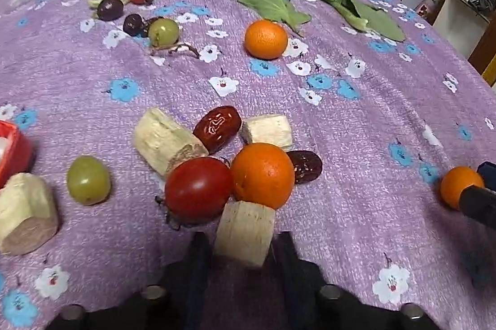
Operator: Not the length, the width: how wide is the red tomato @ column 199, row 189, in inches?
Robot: 1.2 inches
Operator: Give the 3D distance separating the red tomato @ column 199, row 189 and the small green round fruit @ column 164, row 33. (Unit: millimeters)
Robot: 153 millimeters
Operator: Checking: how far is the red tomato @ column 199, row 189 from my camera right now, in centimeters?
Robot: 11.9 centimeters
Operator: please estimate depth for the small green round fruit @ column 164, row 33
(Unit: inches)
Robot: 8.0 inches
